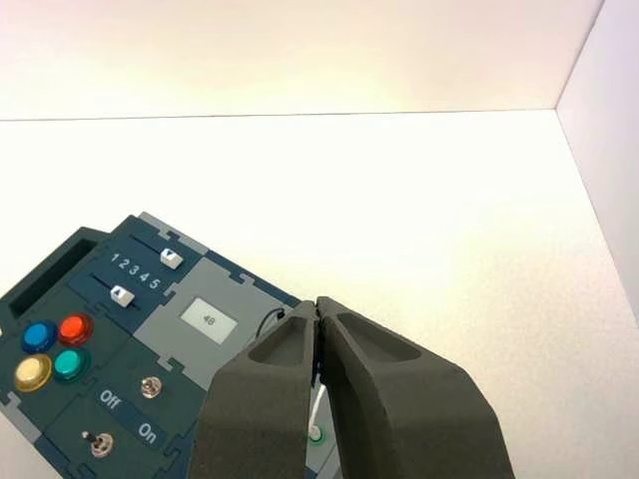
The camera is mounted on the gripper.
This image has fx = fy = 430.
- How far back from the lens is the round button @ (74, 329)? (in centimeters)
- 38.1 centimeters
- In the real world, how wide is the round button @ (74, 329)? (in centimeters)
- 3.0 centimeters
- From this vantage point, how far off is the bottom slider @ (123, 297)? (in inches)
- 15.4 inches
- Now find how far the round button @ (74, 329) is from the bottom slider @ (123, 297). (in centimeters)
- 5.0 centimeters
